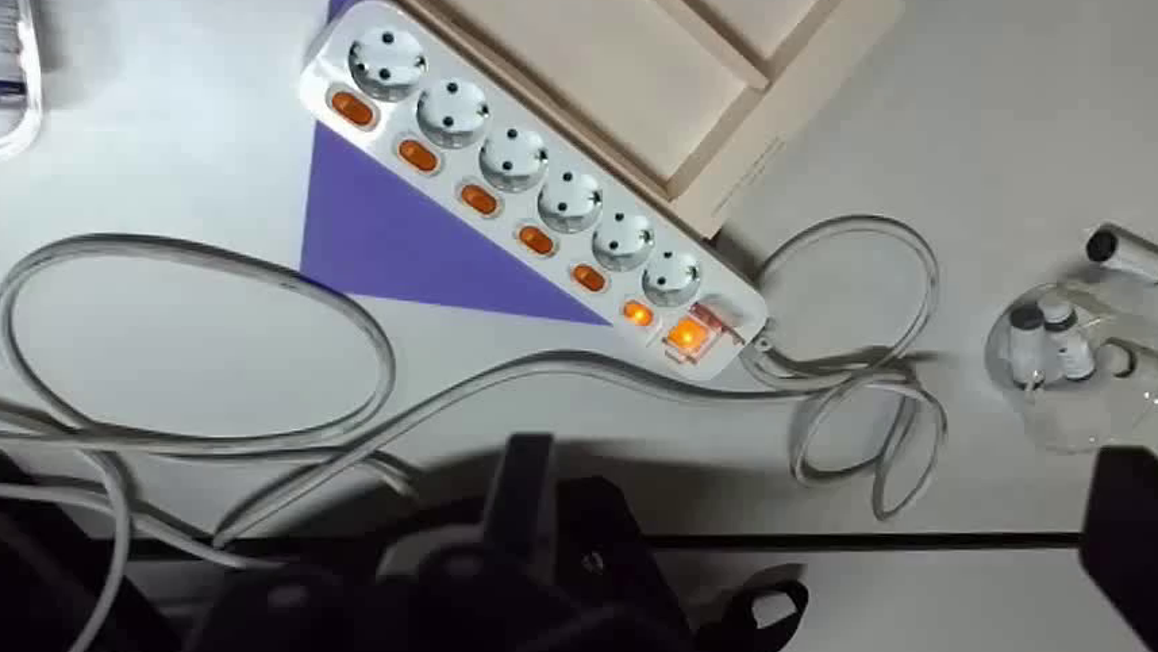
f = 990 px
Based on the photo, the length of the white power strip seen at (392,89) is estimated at 31.4cm.
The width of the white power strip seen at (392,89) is 7.4cm.
